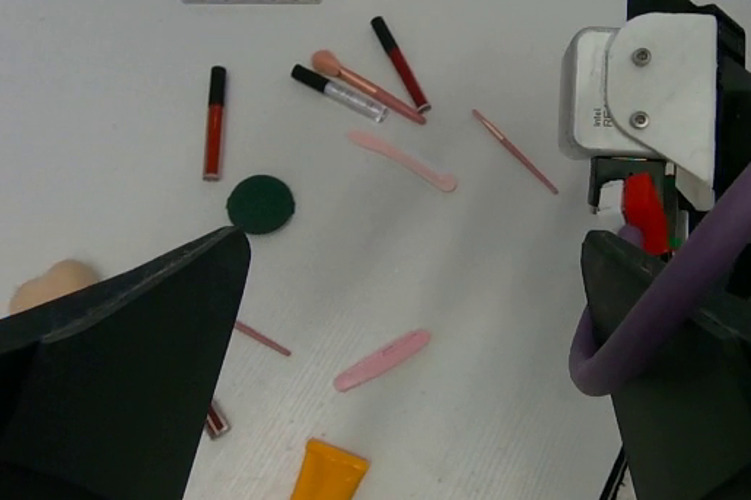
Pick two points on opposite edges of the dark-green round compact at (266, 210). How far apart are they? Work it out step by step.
Actual size: about 5.1 cm
Edges: (239, 183), (282, 226)
Apparent size = sqrt((282 - 239)^2 + (226 - 183)^2) = 61 px
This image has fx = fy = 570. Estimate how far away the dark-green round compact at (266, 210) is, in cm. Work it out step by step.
Depth = focal length * actual size / apparent size = 570 * 5.1 / 61 = 47.7 cm
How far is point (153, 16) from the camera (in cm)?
51.3
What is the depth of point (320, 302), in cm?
43.8
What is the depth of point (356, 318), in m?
0.437
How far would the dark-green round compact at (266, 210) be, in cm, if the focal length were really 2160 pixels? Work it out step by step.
Depth = focal length * actual size / apparent size = 2160 * 5.1 / 61 = 180.6 cm
